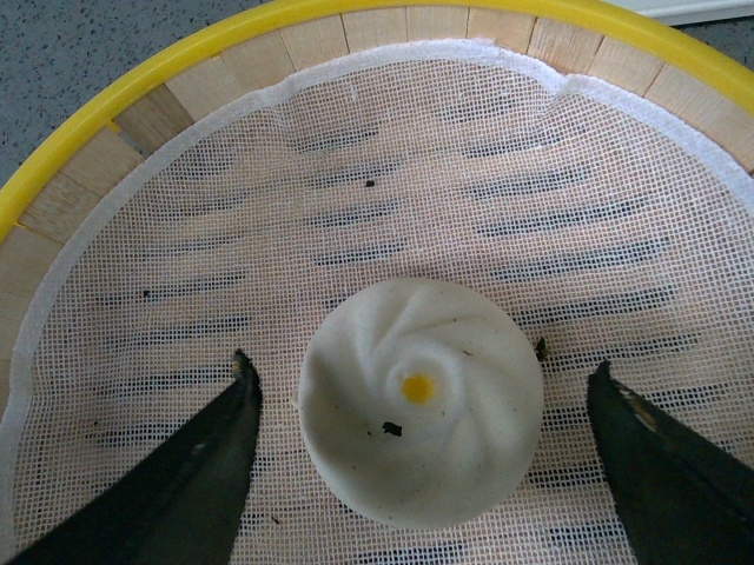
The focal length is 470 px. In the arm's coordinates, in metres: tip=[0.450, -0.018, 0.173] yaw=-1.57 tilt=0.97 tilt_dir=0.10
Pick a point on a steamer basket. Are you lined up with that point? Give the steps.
Steamer basket: at (242, 55)
Spot straight below the gripper: (417, 388)
Offset right in the picture ~ -0.045 m
Offset up in the picture ~ 0.089 m
Picture right, in the arm's axes = (cos(yaw), sin(yaw)) = (cos(-1.57), sin(-1.57)) = (0.001, -1.000)
Picture up, in the arm's axes = (-sin(yaw), cos(yaw)) = (1.000, 0.001)
Move = offset right * picture right + offset up * picture up = -0.045 * (0.001, -1.000) + 0.089 * (1.000, 0.001) = (0.089, 0.045) m
New position = tip + move = (0.450, -0.018) + (0.089, 0.045) = (0.539, 0.027) m
Distance to move = sqrt(0.089**2 + 0.045**2) = 0.100 m
Lined up (within 0.02 m)? 0.100 >= 0.02, so no
